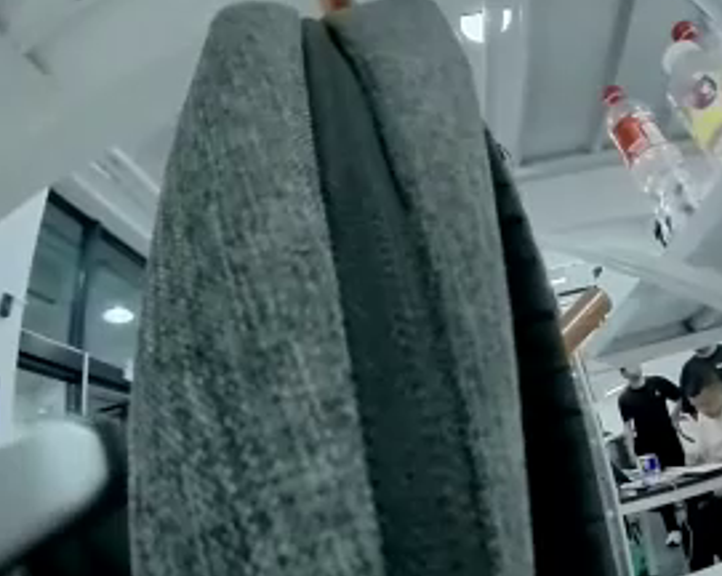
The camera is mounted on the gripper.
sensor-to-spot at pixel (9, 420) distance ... 7.4ft.
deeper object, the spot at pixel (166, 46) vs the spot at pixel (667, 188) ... The spot at pixel (166, 46).
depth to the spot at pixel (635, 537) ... 6.9ft.
